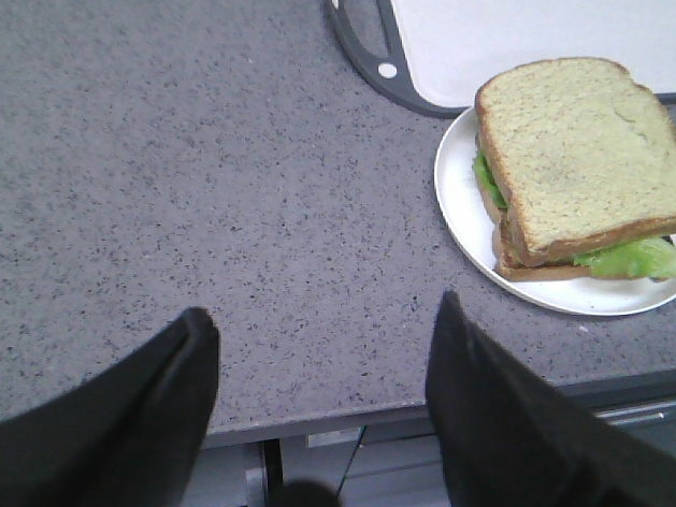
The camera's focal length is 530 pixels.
**Question:** What distance is the point at <597, 135> from the camera at in cm? Just the number.
**Answer:** 32.2

**Question:** Guess how far the point at <268, 417> is from the lens. I need it in cm. Just the number.
**Answer:** 29.4

**Question:** I'd like the distance from the camera to the point at <546, 291>. I need it in cm. Just the number.
**Answer:** 33.5

**Question:** How far away from the viewer does the point at <355, 95> sit in cm? Just the number.
**Answer:** 41.5

**Question:** Work out how far the point at <597, 135> is from the point at <546, 291>. I need it in cm. Just the number.
**Answer:** 10.0

**Question:** What's the distance from my viewpoint to the point at <114, 326> in cm? Just the number.
**Answer:** 31.5

**Question:** distance the point at <537, 445> and the point at <268, 417>
I need it in cm. Just the number.
**Answer:** 23.6

